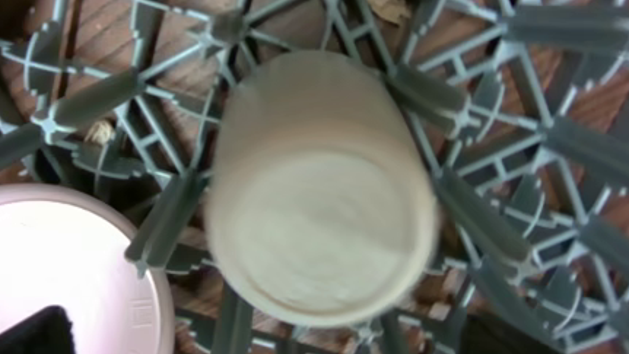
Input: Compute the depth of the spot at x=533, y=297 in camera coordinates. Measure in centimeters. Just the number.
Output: 24.0
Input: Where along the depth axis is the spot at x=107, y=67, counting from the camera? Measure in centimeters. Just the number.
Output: 20.8
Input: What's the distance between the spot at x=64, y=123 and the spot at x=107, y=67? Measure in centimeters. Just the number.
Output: 9.2
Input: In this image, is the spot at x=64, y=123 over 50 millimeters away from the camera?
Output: Yes.
